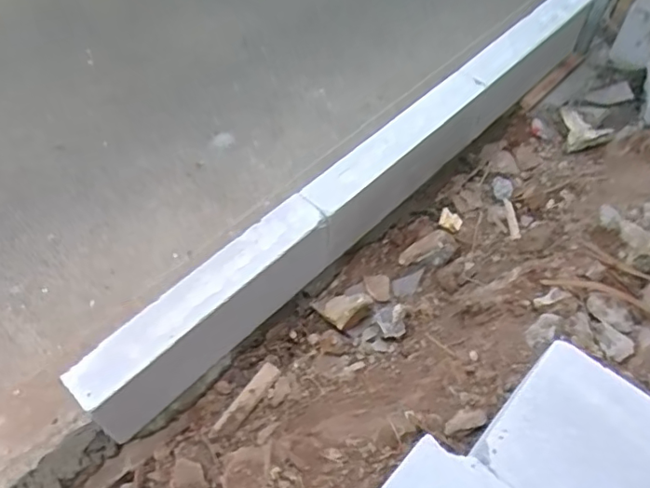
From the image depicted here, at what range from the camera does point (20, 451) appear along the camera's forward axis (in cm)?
178.3

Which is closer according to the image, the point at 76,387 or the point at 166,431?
the point at 76,387

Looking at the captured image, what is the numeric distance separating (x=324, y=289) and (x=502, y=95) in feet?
2.437

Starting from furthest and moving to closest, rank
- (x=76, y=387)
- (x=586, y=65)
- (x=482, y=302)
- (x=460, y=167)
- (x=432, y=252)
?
(x=586, y=65)
(x=460, y=167)
(x=432, y=252)
(x=482, y=302)
(x=76, y=387)

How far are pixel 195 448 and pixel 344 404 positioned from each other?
29.3 centimetres

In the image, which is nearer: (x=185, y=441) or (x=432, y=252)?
(x=185, y=441)

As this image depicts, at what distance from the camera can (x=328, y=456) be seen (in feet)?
2.856

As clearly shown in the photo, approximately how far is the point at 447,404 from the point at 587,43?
1270 mm

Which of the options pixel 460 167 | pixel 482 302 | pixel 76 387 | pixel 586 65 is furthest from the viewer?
pixel 586 65

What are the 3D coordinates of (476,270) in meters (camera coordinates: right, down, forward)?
(0.347, 0.061, 1.288)

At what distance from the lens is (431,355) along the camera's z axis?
44.14 inches

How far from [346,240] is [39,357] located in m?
1.285

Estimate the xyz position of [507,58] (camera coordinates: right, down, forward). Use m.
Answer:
(0.463, -0.472, 1.428)

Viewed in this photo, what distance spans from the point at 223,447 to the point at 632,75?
4.974ft

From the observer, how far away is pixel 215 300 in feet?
3.441

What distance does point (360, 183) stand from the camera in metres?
1.207

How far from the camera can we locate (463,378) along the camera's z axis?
94.3 centimetres

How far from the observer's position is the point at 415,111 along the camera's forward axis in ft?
4.445

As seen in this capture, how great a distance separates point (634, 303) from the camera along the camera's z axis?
101.4 cm

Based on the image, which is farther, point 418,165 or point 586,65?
point 586,65

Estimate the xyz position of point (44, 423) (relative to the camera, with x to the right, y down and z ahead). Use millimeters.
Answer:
(-906, 579, 1813)

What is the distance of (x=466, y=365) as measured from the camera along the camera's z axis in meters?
0.951

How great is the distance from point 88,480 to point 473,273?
2.946 ft
